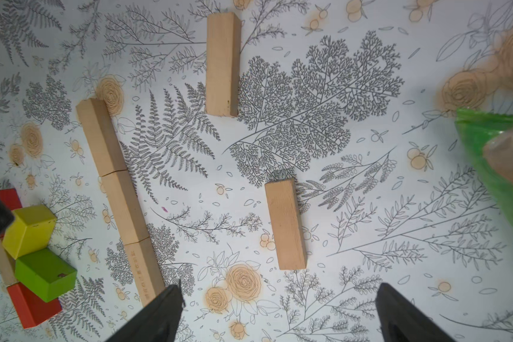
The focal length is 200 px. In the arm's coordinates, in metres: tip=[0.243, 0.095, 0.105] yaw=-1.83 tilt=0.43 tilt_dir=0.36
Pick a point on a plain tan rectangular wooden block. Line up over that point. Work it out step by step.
Plain tan rectangular wooden block: pixel (280, 190)
Spot straight below the gripper: (302, 229)
Gap right in the picture ≈ -0.020 m
Gap up in the picture ≈ 0.032 m
Picture right, in the arm's axes = (cos(yaw), sin(yaw)) = (cos(-1.83), sin(-1.83)) = (-0.256, -0.967)
Picture up, in the arm's axes = (-sin(yaw), cos(yaw)) = (0.967, -0.256)
Move = gap right × picture right + gap up × picture up = -0.020 × (-0.256, -0.967) + 0.032 × (0.967, -0.256) = (0.036, 0.011) m
Target = tip + move = (0.243, 0.095) + (0.036, 0.011) = (0.279, 0.106) m
Length of the move = √(0.036² + 0.011²) = 0.038 m
Lined up before moving (within 0.02 m)? 0.038 ≥ 0.02, so no
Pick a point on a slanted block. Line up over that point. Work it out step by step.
Slanted block: pixel (43, 272)
Spot straight below the gripper: (302, 229)
Gap right in the picture ≈ -0.330 m
Gap up in the picture ≈ -0.081 m
Picture right, in the arm's axes = (cos(yaw), sin(yaw)) = (cos(-1.83), sin(-1.83)) = (-0.256, -0.967)
Picture up, in the arm's axes = (-sin(yaw), cos(yaw)) = (0.967, -0.256)
Move = gap right × picture right + gap up × picture up = -0.330 × (-0.256, -0.967) + (-0.081) × (0.967, -0.256) = (0.006, 0.340) m
Target = tip + move = (0.243, 0.095) + (0.006, 0.340) = (0.249, 0.435) m
Length of the move = √(0.006² + 0.340²) = 0.340 m
Lined up before moving (within 0.02 m)? 0.340 ≥ 0.02, so no
